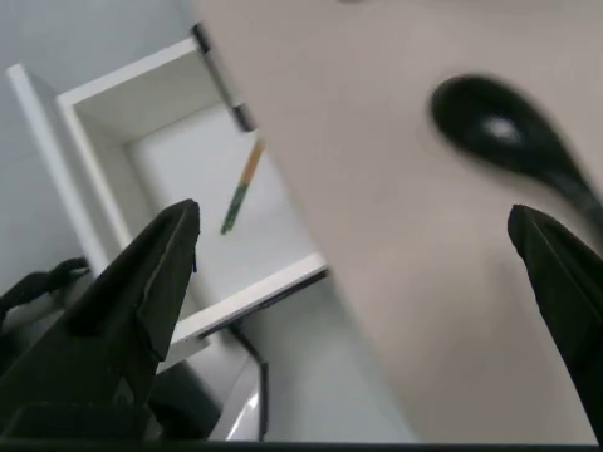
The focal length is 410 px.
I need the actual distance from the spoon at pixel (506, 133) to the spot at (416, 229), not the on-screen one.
6.1 centimetres
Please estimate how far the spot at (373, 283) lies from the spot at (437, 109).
9.1 centimetres
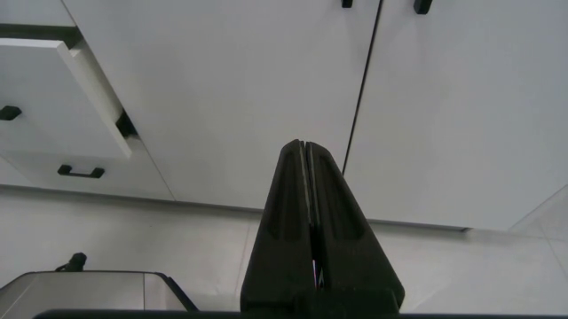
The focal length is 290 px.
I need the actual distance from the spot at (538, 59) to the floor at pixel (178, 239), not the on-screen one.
78.6 centimetres
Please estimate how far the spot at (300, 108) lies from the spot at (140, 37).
24.7 centimetres
